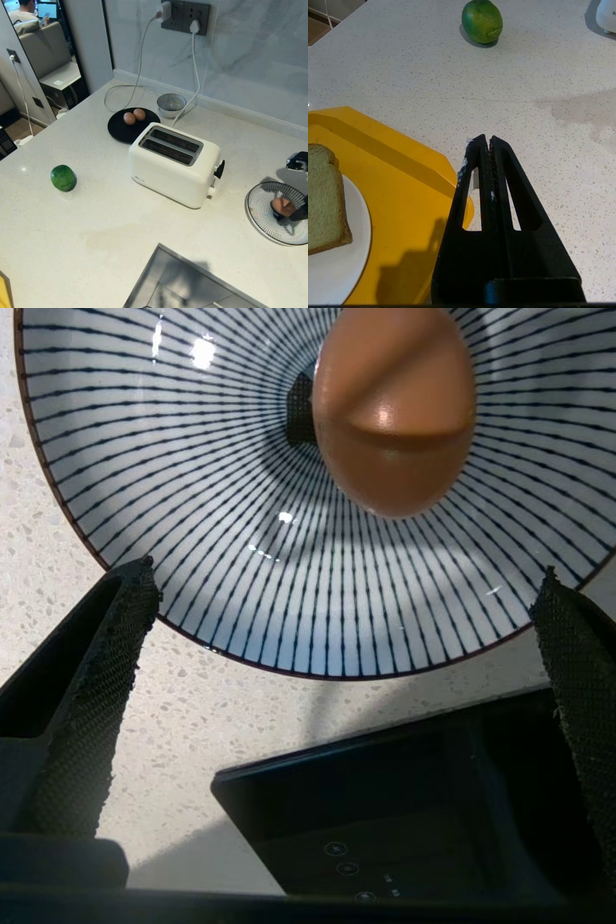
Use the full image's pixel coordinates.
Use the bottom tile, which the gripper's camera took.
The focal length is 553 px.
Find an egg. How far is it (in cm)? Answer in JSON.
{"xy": [395, 411], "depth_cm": 13.4}
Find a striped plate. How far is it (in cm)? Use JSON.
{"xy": [155, 462], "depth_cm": 18.2}
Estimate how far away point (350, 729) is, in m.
0.257
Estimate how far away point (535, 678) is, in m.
0.235
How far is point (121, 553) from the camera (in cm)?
18.2
